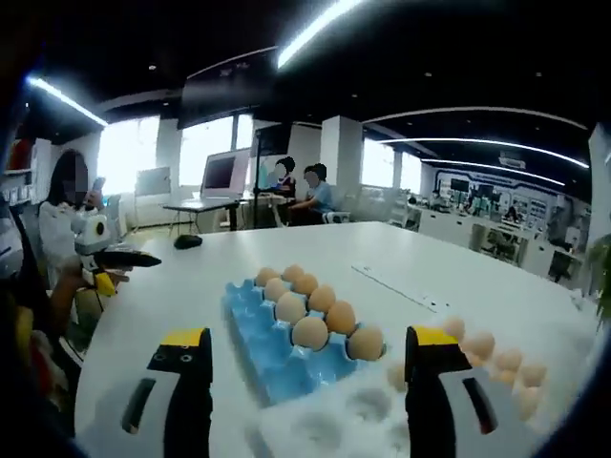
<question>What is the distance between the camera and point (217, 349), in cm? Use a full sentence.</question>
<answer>The depth of point (217, 349) is 21.1 cm.</answer>
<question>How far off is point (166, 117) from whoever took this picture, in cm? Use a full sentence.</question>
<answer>Along the camera's viewing axis, point (166, 117) is 311.1 cm out.</answer>
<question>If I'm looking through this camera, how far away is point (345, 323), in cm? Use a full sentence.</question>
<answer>The distance from the camera to point (345, 323) is 22.4 cm.</answer>
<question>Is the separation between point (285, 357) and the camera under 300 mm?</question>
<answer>Yes</answer>
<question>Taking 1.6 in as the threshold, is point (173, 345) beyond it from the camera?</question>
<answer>Yes</answer>
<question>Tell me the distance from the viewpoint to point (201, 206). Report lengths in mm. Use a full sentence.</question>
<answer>The estimated depth of point (201, 206) from the camera is 686 mm.</answer>
